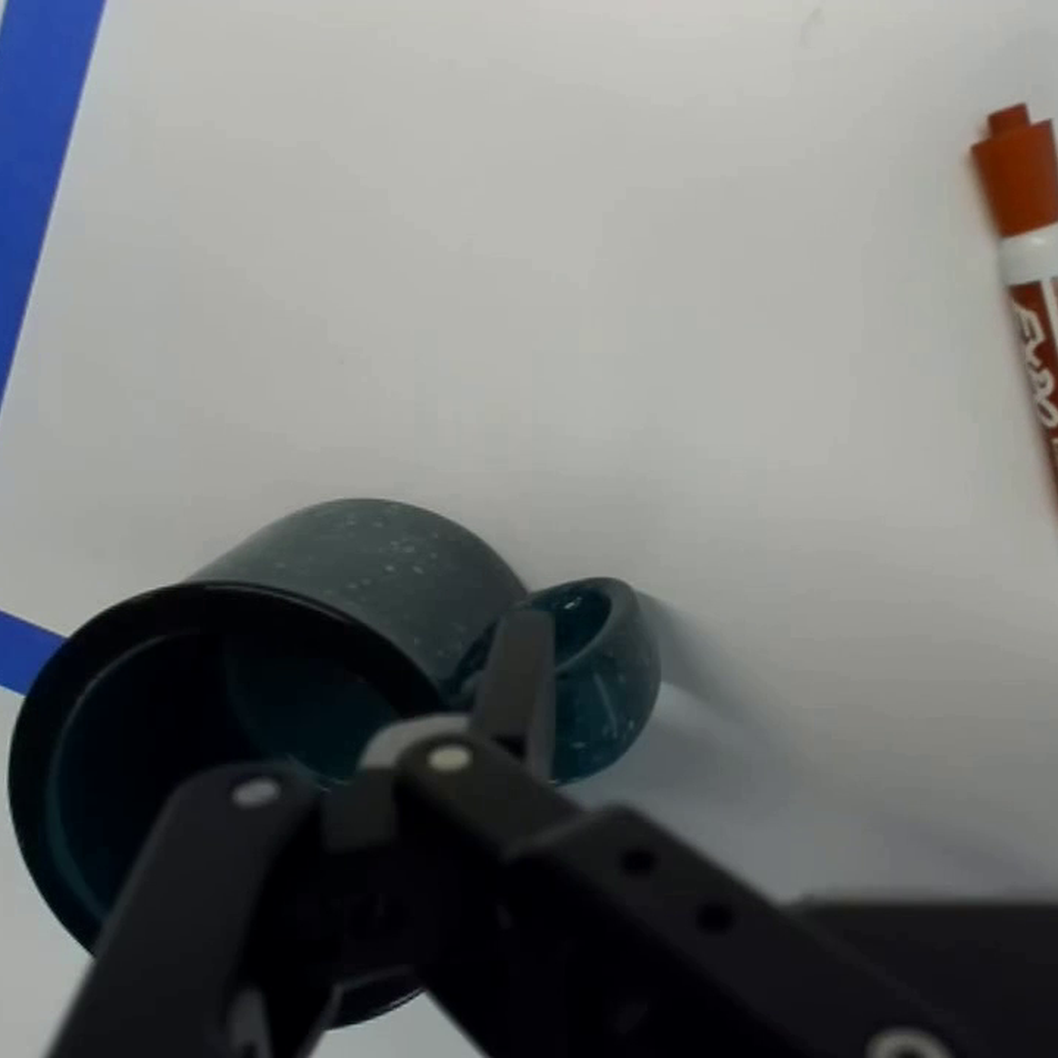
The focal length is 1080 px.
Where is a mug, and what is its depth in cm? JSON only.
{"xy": [315, 641], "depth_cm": 21.2}
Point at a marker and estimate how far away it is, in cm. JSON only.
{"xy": [1014, 156], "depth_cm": 25.4}
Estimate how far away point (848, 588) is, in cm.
29.7
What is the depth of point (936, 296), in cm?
27.3
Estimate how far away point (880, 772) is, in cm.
31.1
